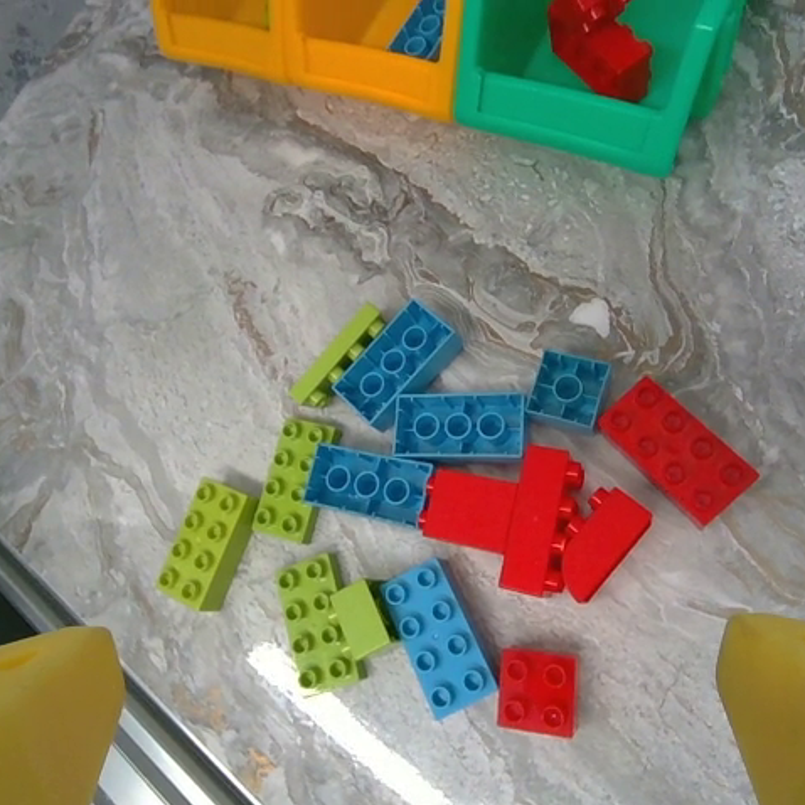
Query: If the image were spun a whole turn in its own plane, would the long red brick at (677, 442) lie to the left or right of the lime green brick at (204, 541)?
Result: Right.
Query: Which side should I shove the lime green brick at (204, 541) from, left or right, so it slides out of the frame across the closer side edge?
Result: Right.
